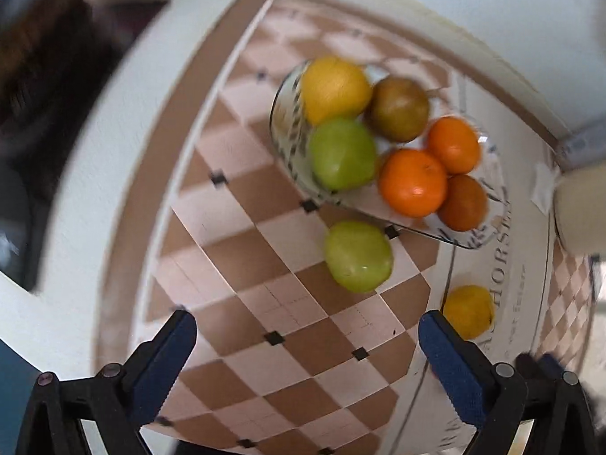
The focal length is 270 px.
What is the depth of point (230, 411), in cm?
20.7
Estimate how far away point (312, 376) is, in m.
0.23
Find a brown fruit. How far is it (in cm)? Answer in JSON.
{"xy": [399, 111], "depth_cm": 20.2}
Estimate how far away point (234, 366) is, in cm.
21.4
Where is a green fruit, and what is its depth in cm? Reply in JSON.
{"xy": [359, 254], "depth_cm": 20.0}
